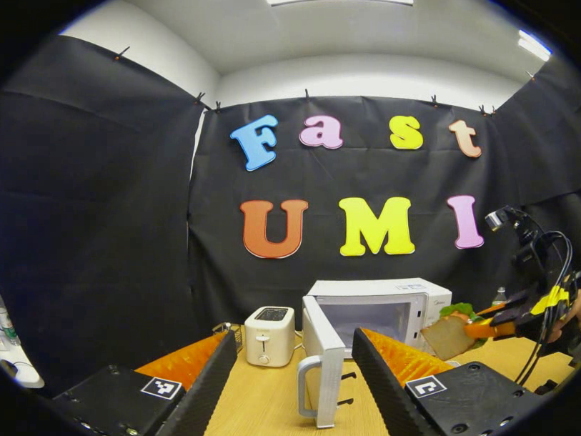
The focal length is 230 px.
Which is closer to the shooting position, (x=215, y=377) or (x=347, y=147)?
(x=215, y=377)

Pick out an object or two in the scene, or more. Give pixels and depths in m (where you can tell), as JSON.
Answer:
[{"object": "white toaster", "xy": [269, 335], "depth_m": 0.481}, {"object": "sandwich", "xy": [448, 335]}]

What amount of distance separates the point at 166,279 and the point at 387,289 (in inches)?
31.60

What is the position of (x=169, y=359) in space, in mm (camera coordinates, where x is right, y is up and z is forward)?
(-66, -83, 86)

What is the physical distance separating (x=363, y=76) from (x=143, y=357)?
2.306m

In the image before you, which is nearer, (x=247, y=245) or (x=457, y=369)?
(x=457, y=369)

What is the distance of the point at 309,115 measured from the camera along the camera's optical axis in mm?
1096

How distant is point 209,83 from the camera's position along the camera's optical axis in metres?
1.801

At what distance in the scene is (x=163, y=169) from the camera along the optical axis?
0.868 m

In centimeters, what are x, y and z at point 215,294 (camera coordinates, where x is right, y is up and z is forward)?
(-33.6, -37.6, 92.0)

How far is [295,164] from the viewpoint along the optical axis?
1050 millimetres

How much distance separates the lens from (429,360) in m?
0.079

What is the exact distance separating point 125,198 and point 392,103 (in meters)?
1.404

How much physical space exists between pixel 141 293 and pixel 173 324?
20.8cm

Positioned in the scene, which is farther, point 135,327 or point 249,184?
point 249,184

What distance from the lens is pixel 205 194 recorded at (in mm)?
1025

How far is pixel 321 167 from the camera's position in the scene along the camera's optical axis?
103.2cm

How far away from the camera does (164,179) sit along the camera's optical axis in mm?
868
